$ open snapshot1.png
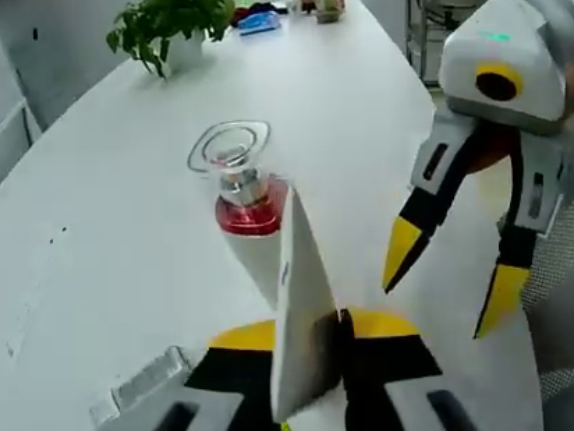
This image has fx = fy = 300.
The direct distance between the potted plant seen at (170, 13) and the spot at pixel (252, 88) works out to 337 millimeters.
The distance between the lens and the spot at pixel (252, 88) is 560 millimeters.
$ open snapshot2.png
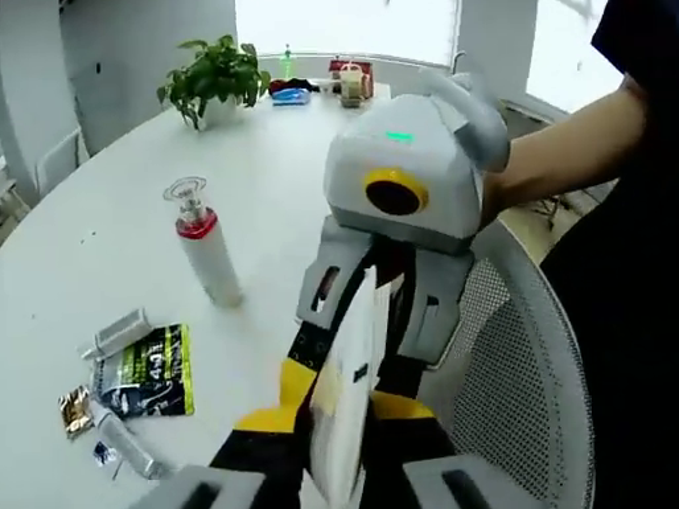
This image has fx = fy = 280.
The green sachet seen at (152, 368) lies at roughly 252 millimeters from the camera.
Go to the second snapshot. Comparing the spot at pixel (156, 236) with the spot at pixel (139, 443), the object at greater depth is the spot at pixel (156, 236).
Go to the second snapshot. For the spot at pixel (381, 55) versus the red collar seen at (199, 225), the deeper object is the spot at pixel (381, 55).
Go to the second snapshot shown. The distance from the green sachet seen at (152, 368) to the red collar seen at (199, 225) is 181 millimeters.
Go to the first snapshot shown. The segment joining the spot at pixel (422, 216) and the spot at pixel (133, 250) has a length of 321 millimeters.
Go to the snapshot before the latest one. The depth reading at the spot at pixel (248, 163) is 131 millimeters.
